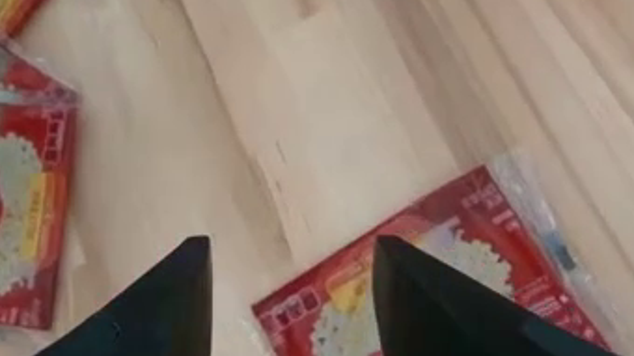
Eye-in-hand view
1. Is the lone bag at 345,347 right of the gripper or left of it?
The lone bag at 345,347? right.
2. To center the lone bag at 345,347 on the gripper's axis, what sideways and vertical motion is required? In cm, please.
You'd move 4.9 cm to the right and 17.3 cm down.
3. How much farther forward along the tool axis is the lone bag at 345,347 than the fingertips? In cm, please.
Roughly 19.3 cm.
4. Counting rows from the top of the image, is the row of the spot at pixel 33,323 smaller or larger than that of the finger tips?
The row number is larger for the spot at pixel 33,323.
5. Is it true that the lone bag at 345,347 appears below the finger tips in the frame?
Yes.
